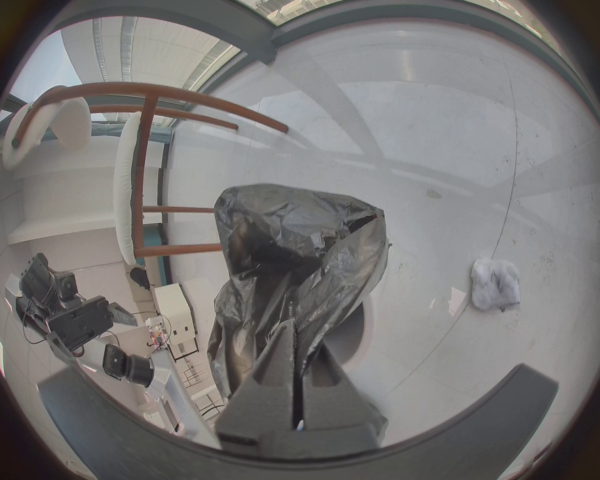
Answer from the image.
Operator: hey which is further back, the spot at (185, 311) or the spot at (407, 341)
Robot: the spot at (185, 311)
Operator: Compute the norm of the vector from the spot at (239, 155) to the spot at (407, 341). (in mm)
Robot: ~852 mm
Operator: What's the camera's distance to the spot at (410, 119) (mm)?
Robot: ~250 mm
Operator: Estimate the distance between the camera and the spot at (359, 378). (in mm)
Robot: ~384 mm
